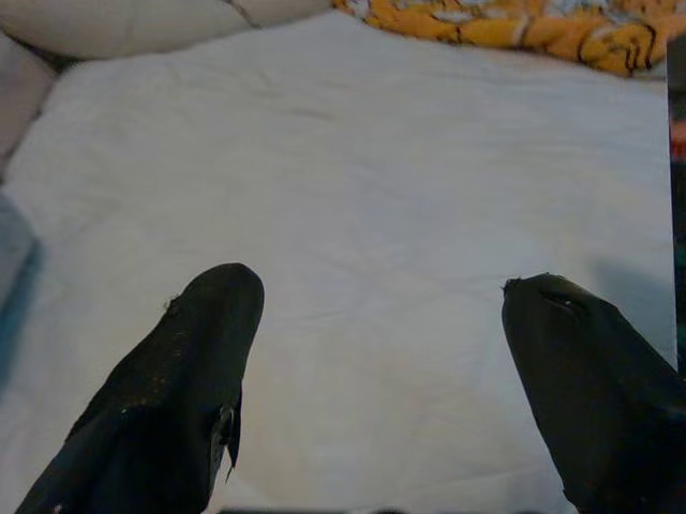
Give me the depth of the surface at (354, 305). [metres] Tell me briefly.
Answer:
Estimated at 0.364 metres.
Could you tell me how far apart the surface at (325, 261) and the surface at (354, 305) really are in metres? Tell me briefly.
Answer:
Somewhere around 0.061 metres.
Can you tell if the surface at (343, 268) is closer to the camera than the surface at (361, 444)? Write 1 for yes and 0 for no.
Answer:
0
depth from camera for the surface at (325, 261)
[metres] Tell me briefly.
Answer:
Roughly 0.406 metres.
